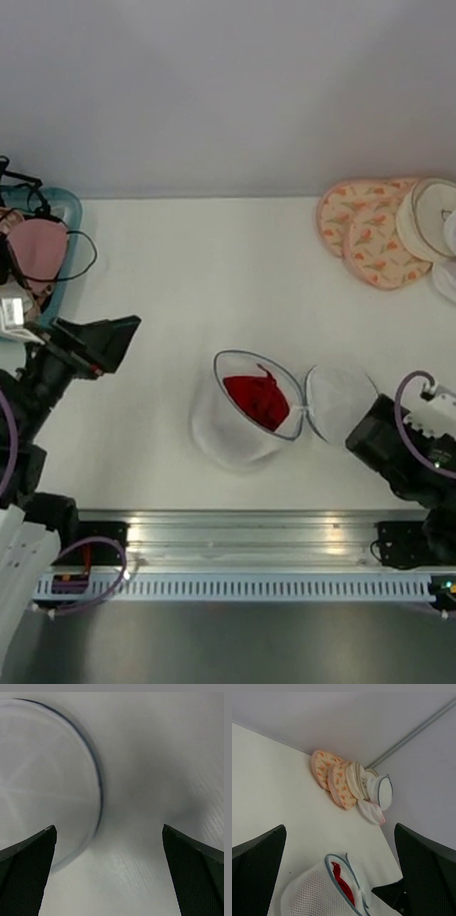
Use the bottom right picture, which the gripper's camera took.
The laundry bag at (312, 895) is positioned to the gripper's left.
